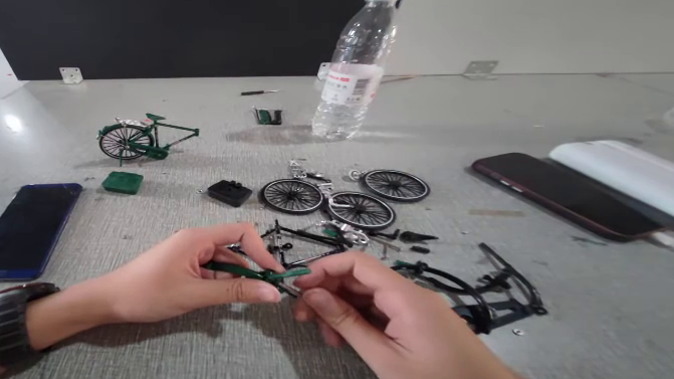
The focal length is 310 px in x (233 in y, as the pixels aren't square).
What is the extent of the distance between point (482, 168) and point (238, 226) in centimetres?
34.8

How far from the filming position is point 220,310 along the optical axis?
0.760 ft

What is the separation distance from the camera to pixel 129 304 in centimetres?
16.4

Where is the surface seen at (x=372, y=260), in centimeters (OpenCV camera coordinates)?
(1.9, 5.7, 22.2)

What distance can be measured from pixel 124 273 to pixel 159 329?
0.231 ft

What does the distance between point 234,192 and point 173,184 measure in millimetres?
80

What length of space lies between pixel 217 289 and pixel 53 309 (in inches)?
4.23

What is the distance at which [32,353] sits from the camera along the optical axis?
13.5cm

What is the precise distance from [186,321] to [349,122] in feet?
1.297

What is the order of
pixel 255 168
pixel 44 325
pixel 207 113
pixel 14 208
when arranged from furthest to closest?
pixel 207 113, pixel 255 168, pixel 14 208, pixel 44 325

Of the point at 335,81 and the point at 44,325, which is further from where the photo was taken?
the point at 335,81

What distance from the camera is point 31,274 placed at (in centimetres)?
19.1

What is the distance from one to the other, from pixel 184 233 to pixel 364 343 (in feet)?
0.435

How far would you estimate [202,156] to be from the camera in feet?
1.285

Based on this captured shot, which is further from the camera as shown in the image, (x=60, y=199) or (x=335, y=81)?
(x=335, y=81)

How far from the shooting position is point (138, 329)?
0.644 ft

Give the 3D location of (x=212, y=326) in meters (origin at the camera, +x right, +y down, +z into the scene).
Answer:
(-0.085, 0.136, 0.220)

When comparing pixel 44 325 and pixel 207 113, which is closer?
pixel 44 325

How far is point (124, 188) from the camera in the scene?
0.294 metres

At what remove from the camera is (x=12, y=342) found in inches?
4.89

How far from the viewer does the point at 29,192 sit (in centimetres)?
24.9

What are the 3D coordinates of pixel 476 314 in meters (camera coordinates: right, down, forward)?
(0.090, 0.120, 0.297)

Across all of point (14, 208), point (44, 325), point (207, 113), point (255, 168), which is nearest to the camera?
point (44, 325)
